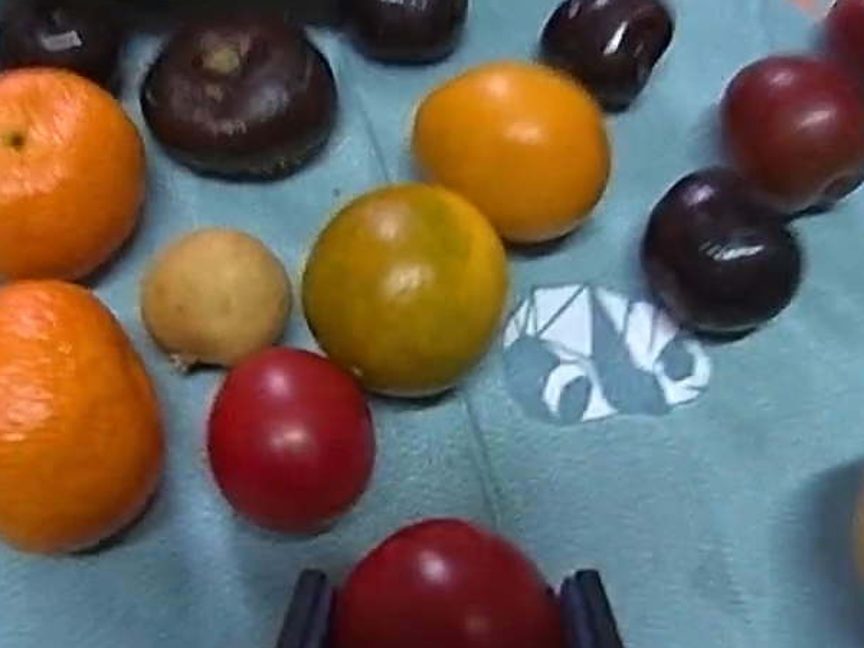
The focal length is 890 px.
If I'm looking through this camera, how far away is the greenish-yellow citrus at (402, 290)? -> 6.0 in
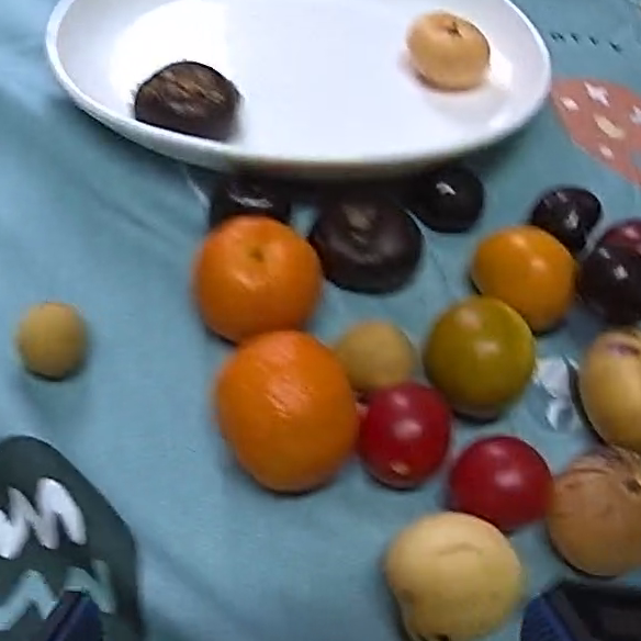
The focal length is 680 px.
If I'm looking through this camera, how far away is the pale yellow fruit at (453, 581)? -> 6.7 in
